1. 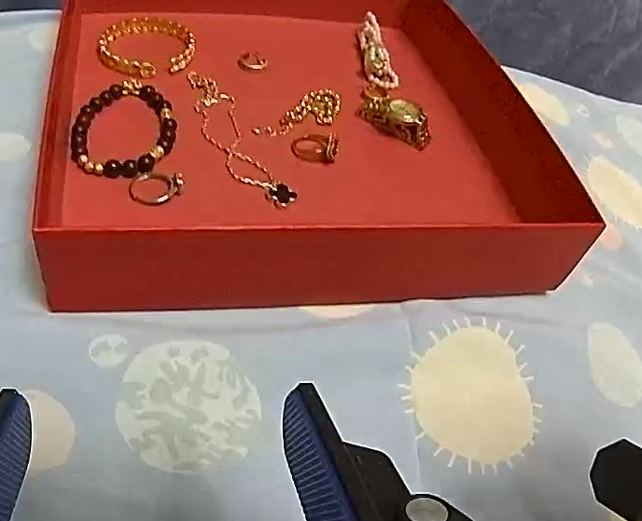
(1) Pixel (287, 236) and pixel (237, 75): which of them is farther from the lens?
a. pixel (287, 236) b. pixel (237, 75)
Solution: b
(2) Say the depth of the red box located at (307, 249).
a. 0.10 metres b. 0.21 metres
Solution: b
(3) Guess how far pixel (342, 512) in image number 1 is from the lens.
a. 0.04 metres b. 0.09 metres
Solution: b
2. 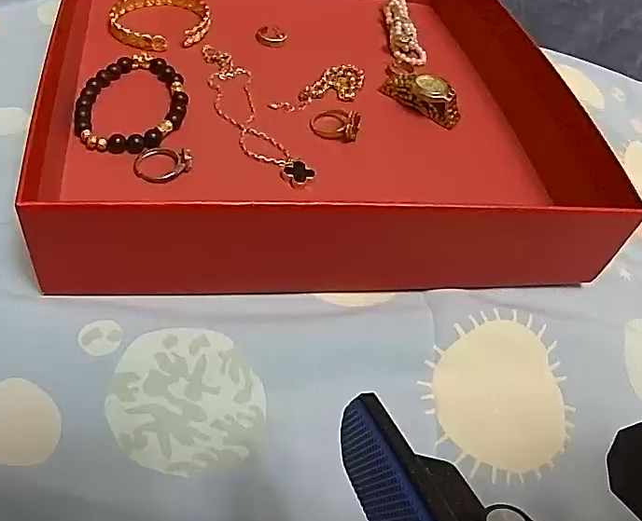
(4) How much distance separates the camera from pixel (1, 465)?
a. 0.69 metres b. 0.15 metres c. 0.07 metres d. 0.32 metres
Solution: b
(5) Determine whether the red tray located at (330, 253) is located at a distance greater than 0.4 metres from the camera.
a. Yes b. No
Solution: b
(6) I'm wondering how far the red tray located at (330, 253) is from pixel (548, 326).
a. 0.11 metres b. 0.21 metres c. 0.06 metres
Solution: a
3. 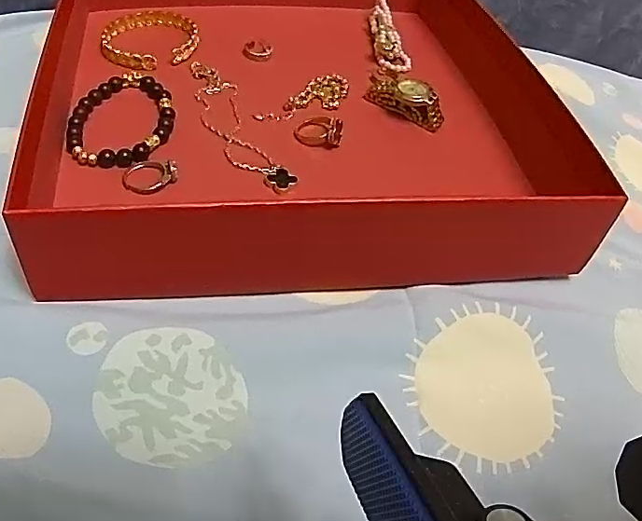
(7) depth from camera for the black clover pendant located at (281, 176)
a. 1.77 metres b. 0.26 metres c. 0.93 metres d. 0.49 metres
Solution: b
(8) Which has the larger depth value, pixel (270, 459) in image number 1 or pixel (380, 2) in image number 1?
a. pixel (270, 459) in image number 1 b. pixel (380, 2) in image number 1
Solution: b
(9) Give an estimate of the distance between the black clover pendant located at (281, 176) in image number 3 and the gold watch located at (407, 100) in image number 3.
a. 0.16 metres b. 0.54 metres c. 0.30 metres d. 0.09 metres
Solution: d
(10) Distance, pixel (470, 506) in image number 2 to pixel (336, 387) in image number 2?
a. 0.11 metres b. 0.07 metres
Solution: a
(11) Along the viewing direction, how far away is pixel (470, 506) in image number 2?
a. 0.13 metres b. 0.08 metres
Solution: b
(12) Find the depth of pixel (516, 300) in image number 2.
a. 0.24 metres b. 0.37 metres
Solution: a
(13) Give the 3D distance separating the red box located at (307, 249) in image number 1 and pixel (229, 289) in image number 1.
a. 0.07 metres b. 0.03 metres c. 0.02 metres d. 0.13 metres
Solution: b
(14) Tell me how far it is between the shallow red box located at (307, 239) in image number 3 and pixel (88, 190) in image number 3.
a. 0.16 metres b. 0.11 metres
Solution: b
